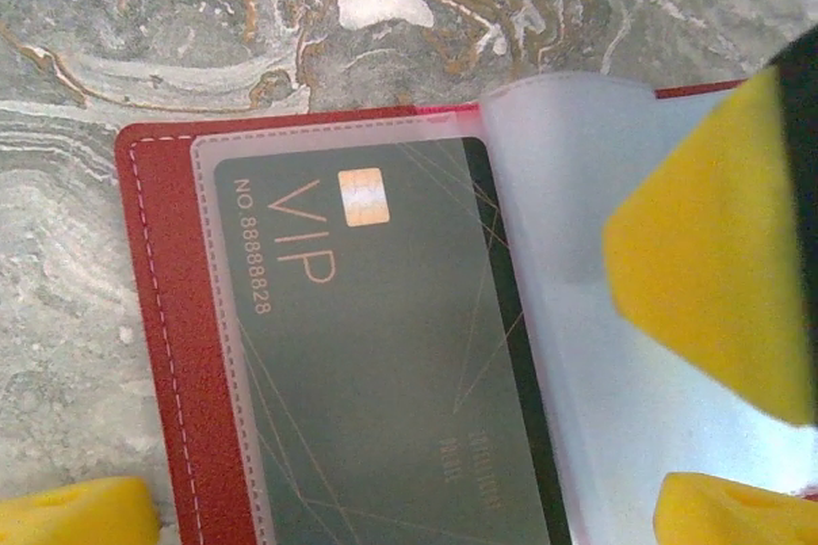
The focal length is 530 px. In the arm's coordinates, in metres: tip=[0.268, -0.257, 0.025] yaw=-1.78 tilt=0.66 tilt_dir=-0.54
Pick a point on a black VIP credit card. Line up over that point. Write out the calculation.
Black VIP credit card: at (413, 486)
Going straight down, the gripper lands at: (394, 500)
Gap right in the image ≈ 0.003 m
Gap up in the image ≈ 0.003 m
Image right, in the arm's axes = (cos(yaw), sin(yaw)) = (cos(-1.78), sin(-1.78)) = (-0.208, -0.978)
Image up, in the arm's axes = (-sin(yaw), cos(yaw)) = (0.978, -0.208)
Move = gap right × image right + gap up × image up = 0.003 × (-0.208, -0.978) + 0.003 × (0.978, -0.208) = (0.002, -0.004) m
Target = tip + move = (0.268, -0.257) + (0.002, -0.004) = (0.270, -0.261) m
Distance to move = √(0.002² + (-0.004)²) = 0.004 m
Lined up already (within 0.02 m)? 0.004 < 0.02, so yes
